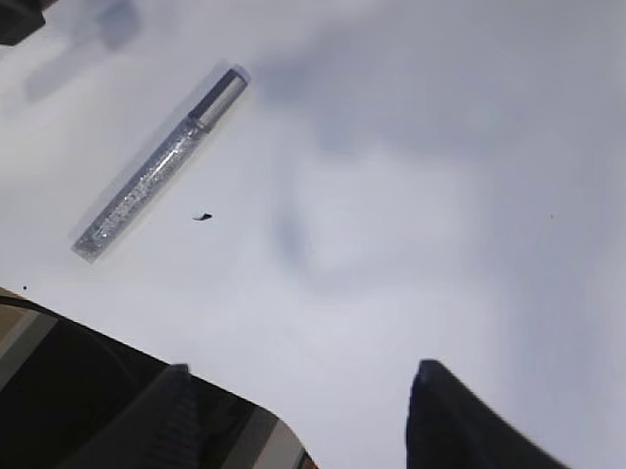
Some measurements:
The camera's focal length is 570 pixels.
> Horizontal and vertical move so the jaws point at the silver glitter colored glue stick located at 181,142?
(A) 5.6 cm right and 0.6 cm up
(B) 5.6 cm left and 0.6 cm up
B
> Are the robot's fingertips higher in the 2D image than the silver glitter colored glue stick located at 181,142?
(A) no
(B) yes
A
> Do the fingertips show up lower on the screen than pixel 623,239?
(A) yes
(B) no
A
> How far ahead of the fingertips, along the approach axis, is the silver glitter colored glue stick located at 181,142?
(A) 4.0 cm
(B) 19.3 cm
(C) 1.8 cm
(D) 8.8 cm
B
